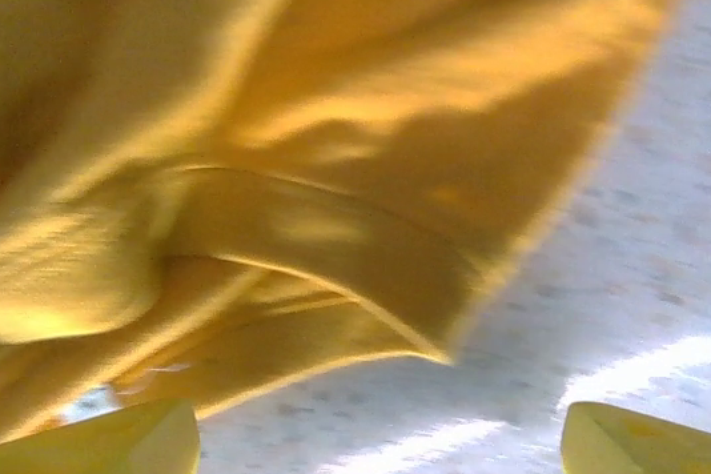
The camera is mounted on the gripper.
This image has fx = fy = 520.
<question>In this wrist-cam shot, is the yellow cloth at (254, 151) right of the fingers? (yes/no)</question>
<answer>no</answer>
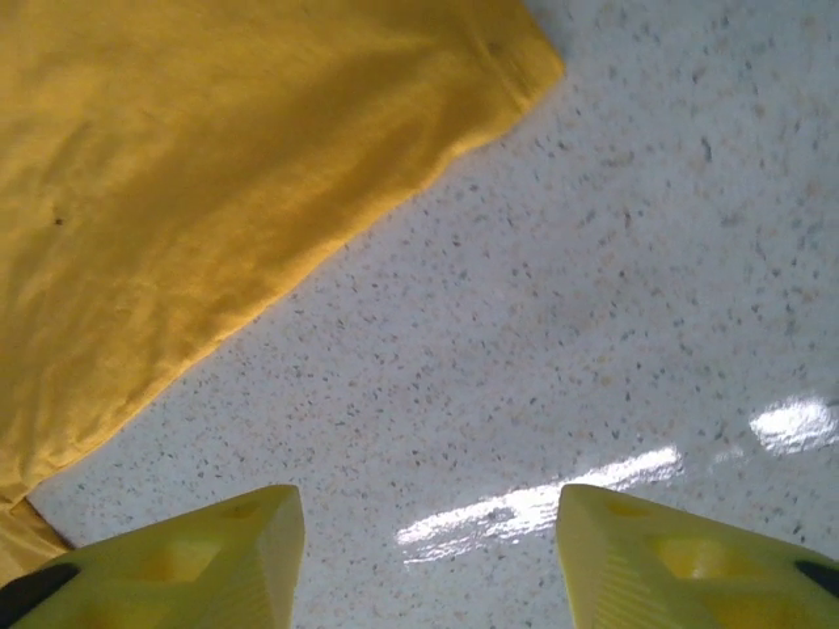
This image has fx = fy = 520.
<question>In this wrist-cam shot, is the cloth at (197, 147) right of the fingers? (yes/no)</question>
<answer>no</answer>
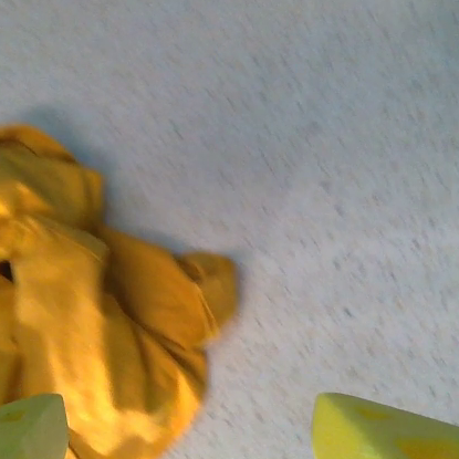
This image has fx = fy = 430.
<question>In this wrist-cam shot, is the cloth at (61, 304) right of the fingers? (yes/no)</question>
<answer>no</answer>
